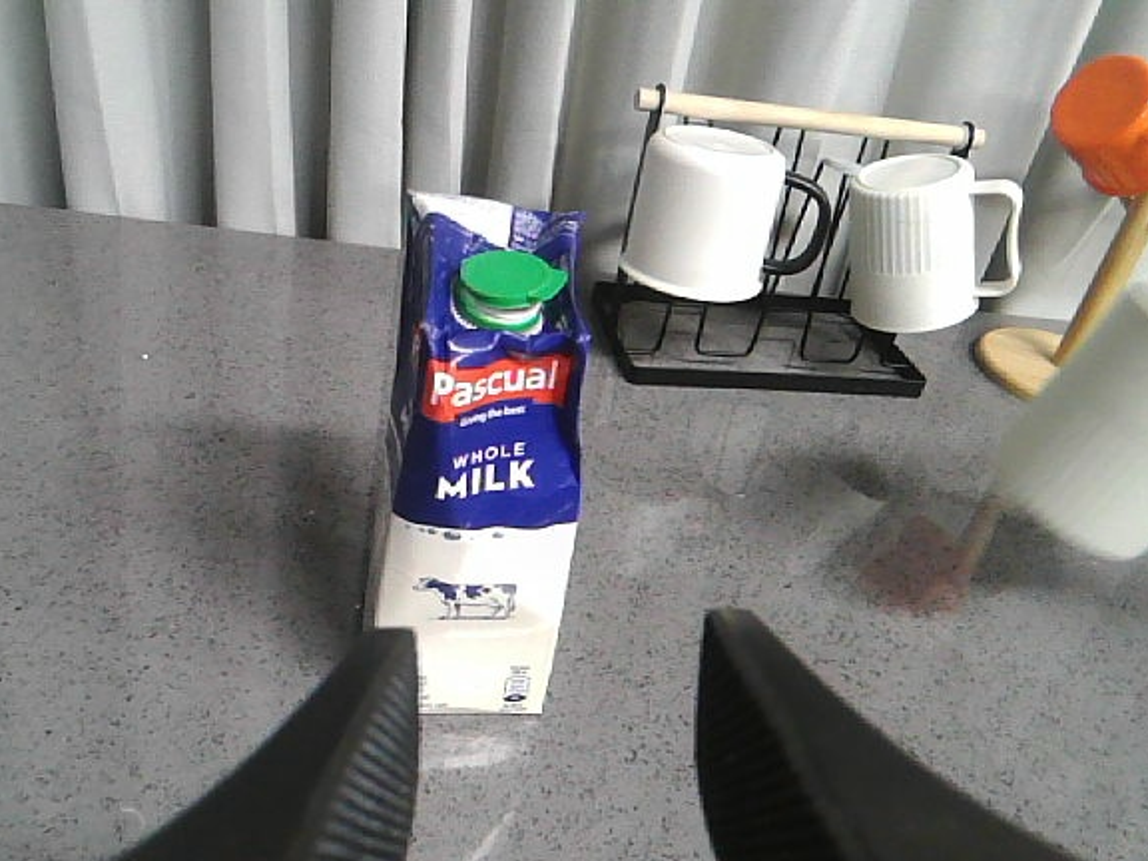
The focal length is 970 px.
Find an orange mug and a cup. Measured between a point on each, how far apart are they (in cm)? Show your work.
Orange mug: at (1133, 134), depth ≈ 61.9 cm
Cup: at (712, 180), depth ≈ 57.6 cm
Offset in the image plane ≈ 27.2 cm
Depth offset = 61.9 − 57.6 = 4.3 cm
Total distance = √(offset in the image plane² + depth offset²) = √(27.2² + 4.3²) = 27.5 cm
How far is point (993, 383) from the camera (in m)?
0.75
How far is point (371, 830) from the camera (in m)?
0.09
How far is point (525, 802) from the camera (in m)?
0.38
